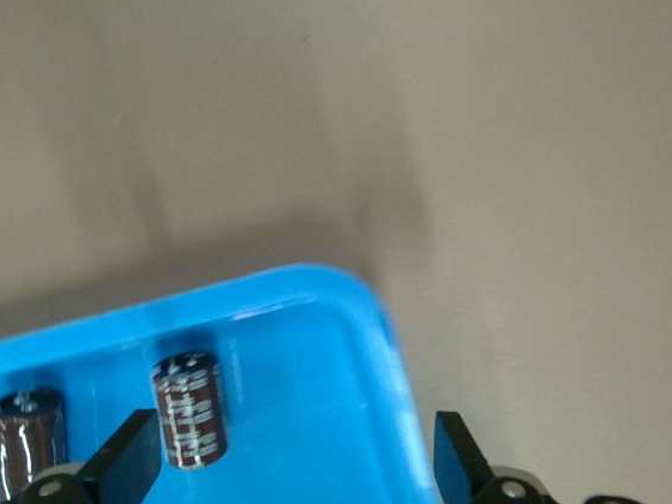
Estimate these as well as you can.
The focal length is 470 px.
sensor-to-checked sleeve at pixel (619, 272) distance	no checked sleeve in this image
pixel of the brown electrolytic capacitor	(189, 409)
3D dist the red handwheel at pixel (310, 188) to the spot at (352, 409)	no red handwheel in view
